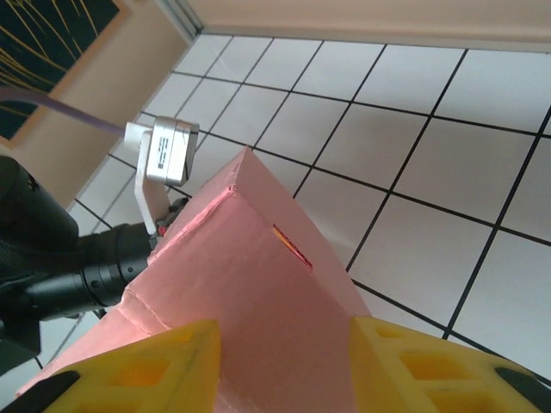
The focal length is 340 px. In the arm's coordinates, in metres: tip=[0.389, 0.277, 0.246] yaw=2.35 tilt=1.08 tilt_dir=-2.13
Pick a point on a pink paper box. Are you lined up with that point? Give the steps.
Pink paper box: at (281, 297)
Going straight down, the gripper lands at: (306, 347)
Gap right in the picture ≈ -0.004 m
Gap up in the picture ≈ 0.013 m
Picture right, in the arm's axes = (cos(yaw), sin(yaw)) = (cos(2.35), sin(2.35)) = (-0.703, 0.711)
Picture up, in the arm's axes = (-sin(yaw), cos(yaw)) = (-0.711, -0.703)
Move = gap right * picture right + gap up * picture up = -0.004 * (-0.703, 0.711) + 0.013 * (-0.711, -0.703) = (-0.006, -0.012) m
Goal = tip + move = (0.389, 0.277) + (-0.006, -0.012) = (0.383, 0.265) m
Distance to move = sqrt((-0.006)^2 + (-0.012)^2) = 0.013 m
Lined up (within 0.02 m)? 0.013 < 0.02, so yes
